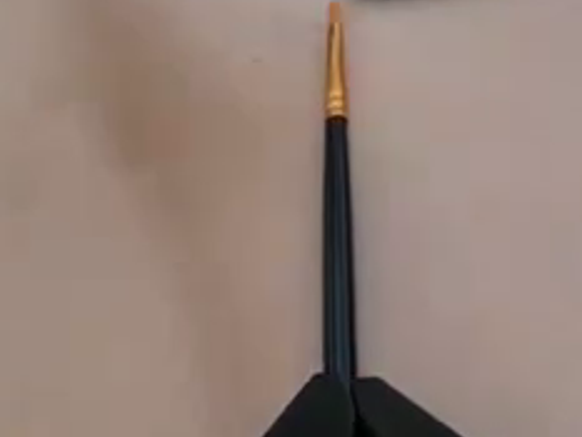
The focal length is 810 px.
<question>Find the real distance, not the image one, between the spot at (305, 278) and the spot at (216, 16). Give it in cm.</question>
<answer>I'd say 6.6 centimeters.</answer>
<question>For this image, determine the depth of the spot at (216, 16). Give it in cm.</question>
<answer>Estimated at 16.6 centimeters.</answer>
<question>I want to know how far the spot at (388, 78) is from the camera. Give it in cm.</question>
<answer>The camera is 15.2 centimeters from the spot at (388, 78).</answer>
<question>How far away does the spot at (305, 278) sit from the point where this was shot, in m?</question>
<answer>Depth: 0.127 meters.</answer>
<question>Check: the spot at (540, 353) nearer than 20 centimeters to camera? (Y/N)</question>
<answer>Y.</answer>
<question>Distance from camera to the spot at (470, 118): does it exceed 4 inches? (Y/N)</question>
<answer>Y.</answer>
